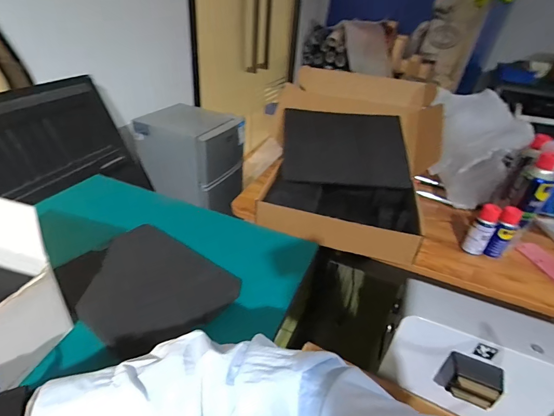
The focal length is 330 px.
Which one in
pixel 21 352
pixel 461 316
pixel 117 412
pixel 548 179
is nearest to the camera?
pixel 117 412

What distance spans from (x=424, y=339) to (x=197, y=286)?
25.40 inches

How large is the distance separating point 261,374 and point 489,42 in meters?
2.495

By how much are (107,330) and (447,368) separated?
82.6 cm

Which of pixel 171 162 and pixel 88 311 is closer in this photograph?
pixel 88 311

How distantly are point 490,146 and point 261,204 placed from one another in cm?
59.4

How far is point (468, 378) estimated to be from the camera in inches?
30.85

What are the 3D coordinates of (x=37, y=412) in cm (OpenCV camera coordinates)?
(-16.2, 13.9, 22.4)

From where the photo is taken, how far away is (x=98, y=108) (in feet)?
3.965

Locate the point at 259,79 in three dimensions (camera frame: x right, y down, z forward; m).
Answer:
(-0.131, -0.953, 2.454)

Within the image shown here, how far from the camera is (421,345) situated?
2.876ft

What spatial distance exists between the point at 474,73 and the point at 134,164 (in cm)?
221.1

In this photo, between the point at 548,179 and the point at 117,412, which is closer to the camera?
the point at 117,412

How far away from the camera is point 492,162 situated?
2.619ft

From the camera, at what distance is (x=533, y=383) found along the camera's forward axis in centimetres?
79.0

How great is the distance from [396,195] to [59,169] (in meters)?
1.031

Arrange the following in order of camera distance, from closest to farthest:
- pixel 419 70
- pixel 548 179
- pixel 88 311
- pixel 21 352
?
pixel 21 352 → pixel 88 311 → pixel 548 179 → pixel 419 70

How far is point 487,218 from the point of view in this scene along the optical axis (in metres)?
0.711

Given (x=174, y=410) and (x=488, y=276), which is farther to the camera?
(x=488, y=276)

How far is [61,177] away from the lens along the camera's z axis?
3.398 feet

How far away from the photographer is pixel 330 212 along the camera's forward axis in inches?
34.04

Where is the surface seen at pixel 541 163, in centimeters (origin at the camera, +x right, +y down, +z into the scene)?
(56.9, -9.6, 70.8)

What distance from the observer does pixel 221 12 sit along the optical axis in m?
2.104
